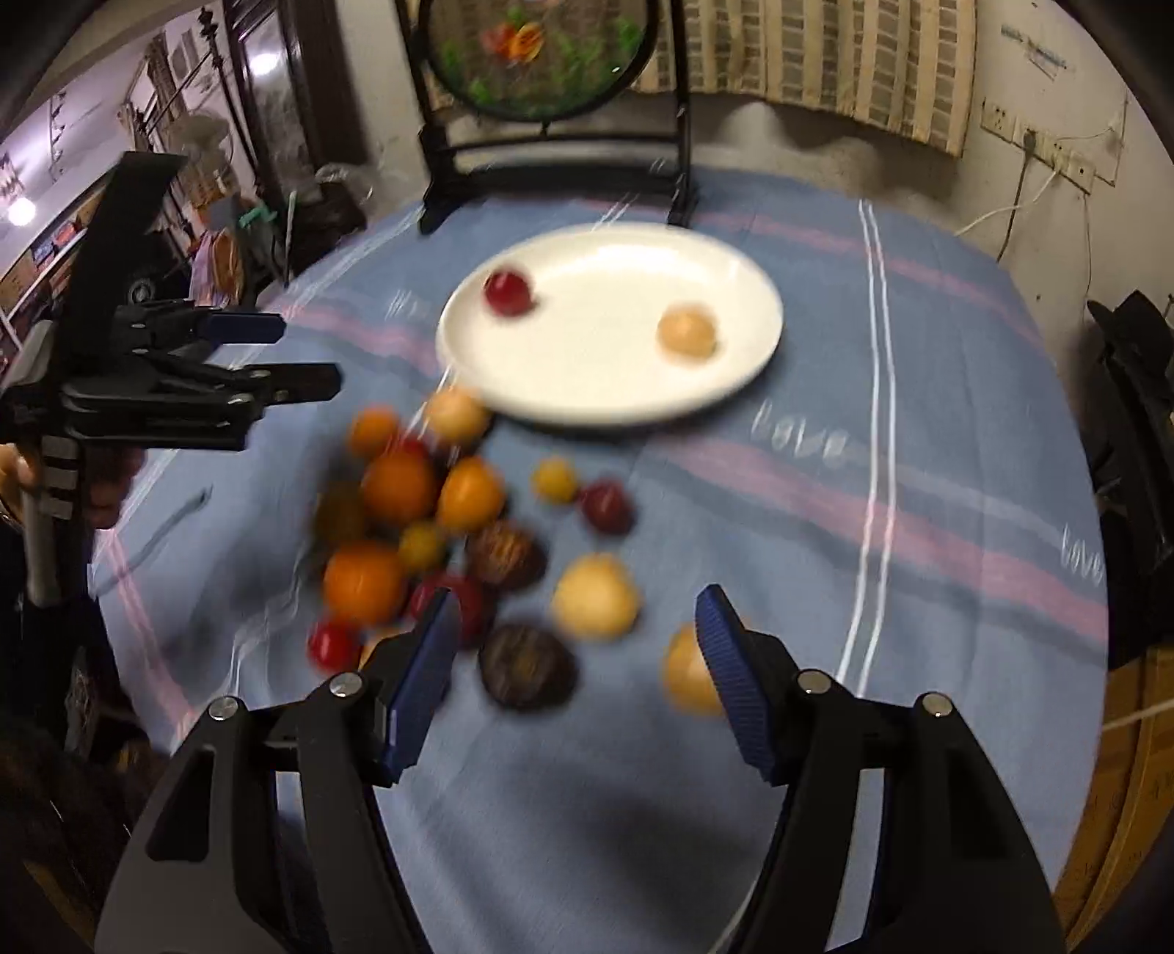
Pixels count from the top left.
the tan round fruit located at (596, 597) physical width: 0.038 m
the yellow fruit located at (556, 481) width, estimated: 0.026 m
the yellow fruit located at (556, 481) z-depth: 0.240 m
